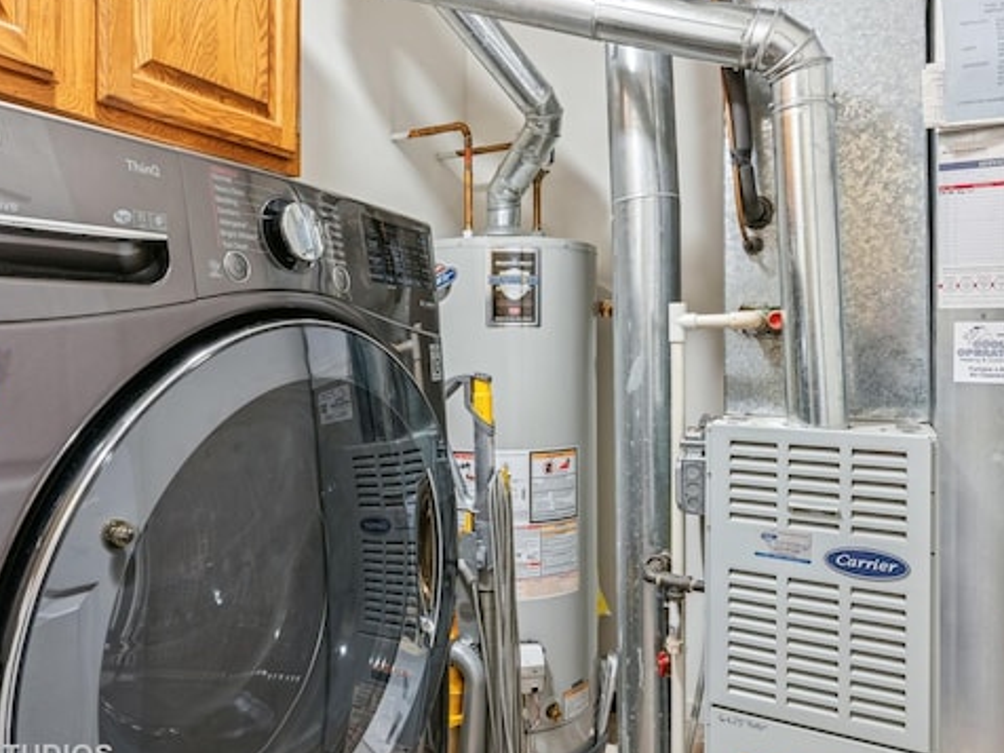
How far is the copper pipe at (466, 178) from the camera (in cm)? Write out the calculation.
Opposite edges: (398, 132), (472, 234)
Actual size: about 35.2 cm
Apparent size = sqrt((472 - 398)^2 + (234 - 132)^2) = 126 px
Focal length: about 710 px
Distance from the camera = focal length * actual size / apparent size = 710 * 35.2 / 126 = 198.3 cm
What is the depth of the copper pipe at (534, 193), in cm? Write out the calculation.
Opposite edges: (456, 149), (543, 233)
Actual size: about 34.4 cm
Apparent size = sqrt((543 - 456)^2 + (233 - 149)^2) = 121 px
Distance from the camera = focal length * actual size / apparent size = 710 * 34.4 / 121 = 201.9 cm
